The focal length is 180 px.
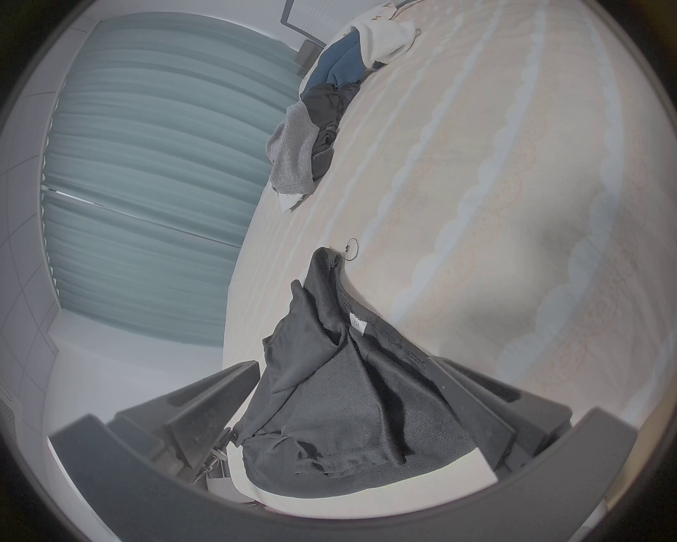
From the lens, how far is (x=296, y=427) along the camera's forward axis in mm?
157

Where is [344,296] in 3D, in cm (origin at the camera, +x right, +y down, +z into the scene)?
(0.6, 2.3, 17.0)

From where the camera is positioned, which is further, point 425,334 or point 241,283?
point 241,283

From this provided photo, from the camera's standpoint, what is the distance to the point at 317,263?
0.206 m

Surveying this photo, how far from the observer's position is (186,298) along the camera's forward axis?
1.584m

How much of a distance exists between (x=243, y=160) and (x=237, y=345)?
1.323 metres

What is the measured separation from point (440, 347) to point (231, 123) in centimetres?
166.3

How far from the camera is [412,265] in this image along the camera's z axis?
0.426 feet

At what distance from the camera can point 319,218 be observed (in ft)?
0.890

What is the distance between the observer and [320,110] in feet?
0.984

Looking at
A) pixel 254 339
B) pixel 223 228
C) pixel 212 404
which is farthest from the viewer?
pixel 223 228

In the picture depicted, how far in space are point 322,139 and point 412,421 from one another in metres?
0.414

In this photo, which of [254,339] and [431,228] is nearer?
[431,228]

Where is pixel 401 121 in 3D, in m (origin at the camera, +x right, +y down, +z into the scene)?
(0.074, -0.177, 0.171)

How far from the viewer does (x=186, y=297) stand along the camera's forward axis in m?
1.577

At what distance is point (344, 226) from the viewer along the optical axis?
214mm

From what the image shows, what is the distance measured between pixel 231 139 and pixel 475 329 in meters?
1.650

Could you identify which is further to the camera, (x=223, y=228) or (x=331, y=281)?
(x=223, y=228)

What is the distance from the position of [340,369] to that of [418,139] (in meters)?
0.227

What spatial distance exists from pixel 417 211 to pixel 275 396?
293mm

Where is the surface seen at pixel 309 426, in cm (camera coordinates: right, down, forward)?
(-2.7, 14.9, 14.3)

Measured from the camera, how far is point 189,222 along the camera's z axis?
125.4 cm

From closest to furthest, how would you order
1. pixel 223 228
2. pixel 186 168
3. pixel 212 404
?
pixel 212 404 → pixel 186 168 → pixel 223 228
